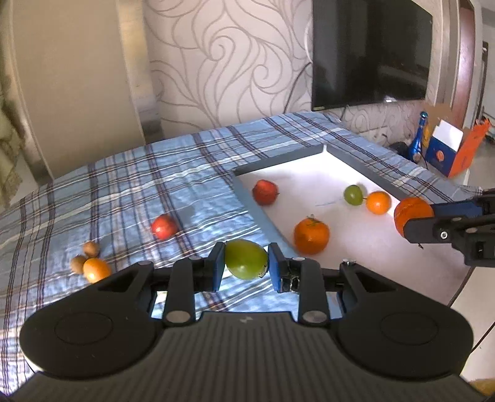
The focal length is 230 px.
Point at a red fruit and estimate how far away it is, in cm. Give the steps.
Location: (164, 226)
Opposite edges: (152, 234), (176, 220)
Apparent span = √((176 − 152)² + (234 − 220)²) = 28 px
True span ≈ 3.5 cm
Distance from the camera = focal length × true span / apparent span = 230 × 3.5 / 28 = 28.8 cm
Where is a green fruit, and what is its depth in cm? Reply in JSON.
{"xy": [246, 259], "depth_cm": 14.3}
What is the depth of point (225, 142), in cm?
48.3
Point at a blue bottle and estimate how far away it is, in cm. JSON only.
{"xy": [418, 139], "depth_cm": 98.9}
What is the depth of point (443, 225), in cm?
10.8
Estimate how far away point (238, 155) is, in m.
0.440
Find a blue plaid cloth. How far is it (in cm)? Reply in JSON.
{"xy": [139, 186], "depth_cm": 38.0}
